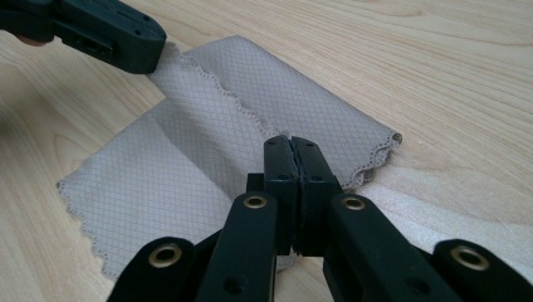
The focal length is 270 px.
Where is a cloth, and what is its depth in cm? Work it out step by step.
Location: (153, 189)
Edge pixels: (59, 191), (327, 92)
Size in the image = √((327 − 59)² + (191 − 92)²) = 286 px
Actual size ≈ 16.1 cm
Distance from the camera = focal length × actual size ÷ size in the image = 270 × 16.1 ÷ 286 = 15.2 cm
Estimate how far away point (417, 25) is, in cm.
18.1
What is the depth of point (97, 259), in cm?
13.5
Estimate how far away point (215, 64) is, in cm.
16.6
